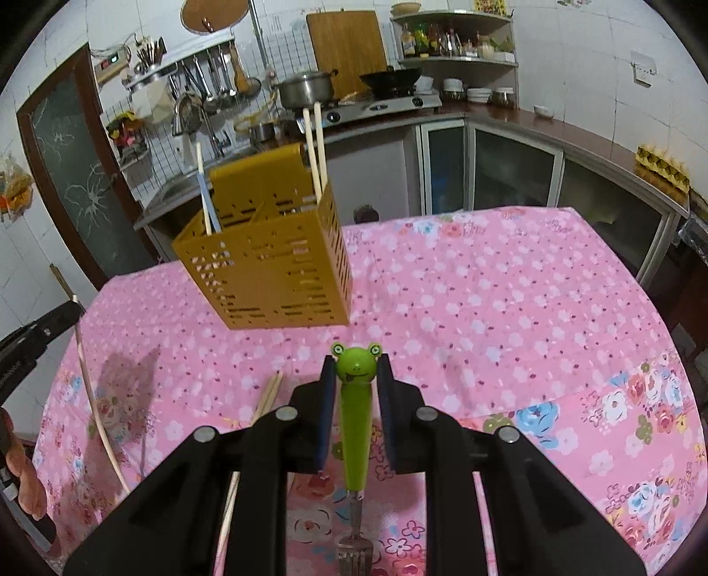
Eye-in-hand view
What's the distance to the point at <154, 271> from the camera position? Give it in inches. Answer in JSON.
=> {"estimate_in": 17.7}
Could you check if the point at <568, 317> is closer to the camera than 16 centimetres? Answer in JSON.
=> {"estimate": false}
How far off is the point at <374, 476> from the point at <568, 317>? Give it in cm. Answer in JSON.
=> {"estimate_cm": 24.6}
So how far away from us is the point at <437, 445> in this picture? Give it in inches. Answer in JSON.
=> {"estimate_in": 2.4}
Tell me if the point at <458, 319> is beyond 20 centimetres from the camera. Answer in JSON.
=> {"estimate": true}
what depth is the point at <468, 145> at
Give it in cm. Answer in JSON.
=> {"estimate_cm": 113.4}
